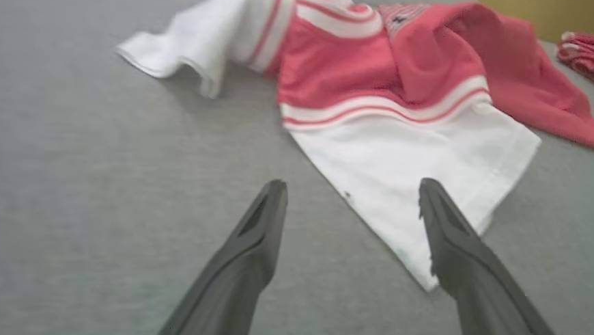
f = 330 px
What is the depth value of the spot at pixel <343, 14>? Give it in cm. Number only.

22.4

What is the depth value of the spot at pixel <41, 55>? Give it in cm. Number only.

23.2

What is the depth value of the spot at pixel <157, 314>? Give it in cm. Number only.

14.0

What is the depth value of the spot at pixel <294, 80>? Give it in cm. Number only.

21.0

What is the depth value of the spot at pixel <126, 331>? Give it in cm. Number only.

13.6

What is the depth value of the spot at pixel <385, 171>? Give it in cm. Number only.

19.7

